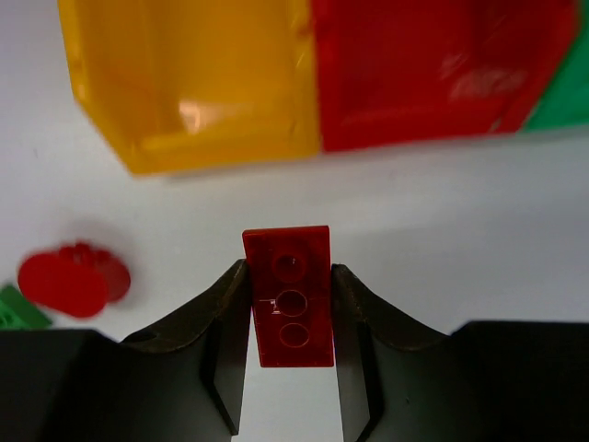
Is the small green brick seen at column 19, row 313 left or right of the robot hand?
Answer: Left
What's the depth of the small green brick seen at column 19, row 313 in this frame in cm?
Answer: Approximately 25.5 centimetres
